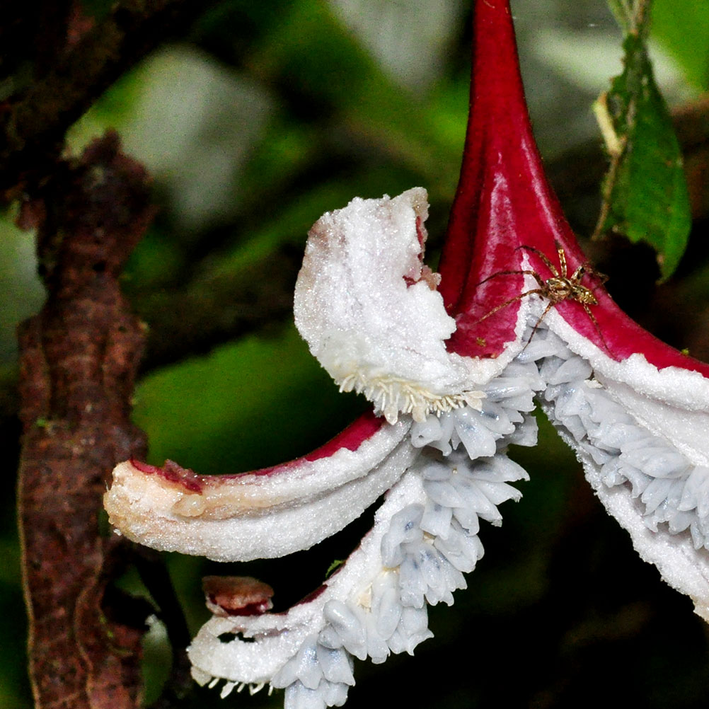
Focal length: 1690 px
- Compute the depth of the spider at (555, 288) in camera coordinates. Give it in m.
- 0.215 meters
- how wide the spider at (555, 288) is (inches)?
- 0.6 inches
